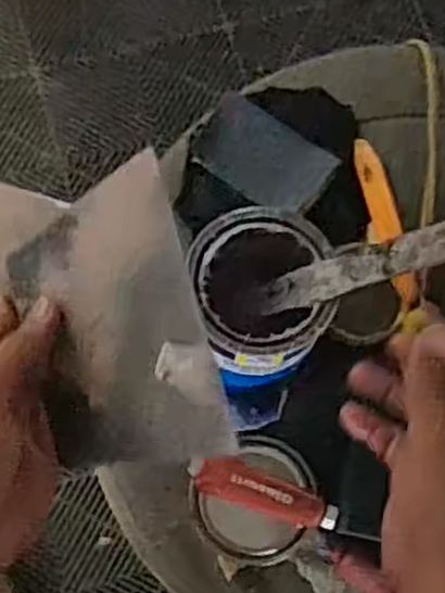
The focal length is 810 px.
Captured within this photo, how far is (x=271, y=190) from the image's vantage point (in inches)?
27.57

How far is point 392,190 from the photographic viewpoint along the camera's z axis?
0.713 metres

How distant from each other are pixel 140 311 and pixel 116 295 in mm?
16

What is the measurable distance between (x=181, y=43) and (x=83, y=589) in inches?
43.49

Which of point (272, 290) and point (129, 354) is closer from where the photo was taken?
point (129, 354)

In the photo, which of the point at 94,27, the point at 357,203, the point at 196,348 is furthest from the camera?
the point at 94,27

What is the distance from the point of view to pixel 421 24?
1807mm

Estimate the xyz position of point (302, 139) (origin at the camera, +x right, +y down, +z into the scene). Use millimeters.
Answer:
(66, -128, 717)

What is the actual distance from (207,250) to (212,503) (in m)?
0.197

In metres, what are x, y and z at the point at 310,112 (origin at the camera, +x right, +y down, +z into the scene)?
(0.074, -0.152, 0.732)

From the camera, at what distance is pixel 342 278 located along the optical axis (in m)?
0.554

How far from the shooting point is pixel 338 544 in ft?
2.001

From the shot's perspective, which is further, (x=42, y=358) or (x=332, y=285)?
(x=332, y=285)

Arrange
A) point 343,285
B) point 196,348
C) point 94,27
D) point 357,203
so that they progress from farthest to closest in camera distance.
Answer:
point 94,27 → point 357,203 → point 343,285 → point 196,348

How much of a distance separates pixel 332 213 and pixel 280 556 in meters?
0.285

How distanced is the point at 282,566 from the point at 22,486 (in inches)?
11.58

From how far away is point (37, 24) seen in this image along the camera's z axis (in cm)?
169.9

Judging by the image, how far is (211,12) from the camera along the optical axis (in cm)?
177.8

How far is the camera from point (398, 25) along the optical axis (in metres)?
1.816

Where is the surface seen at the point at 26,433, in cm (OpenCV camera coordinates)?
(-9.6, 6.7, 38.9)

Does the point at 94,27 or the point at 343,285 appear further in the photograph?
the point at 94,27

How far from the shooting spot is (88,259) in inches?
16.06

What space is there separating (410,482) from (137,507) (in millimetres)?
294
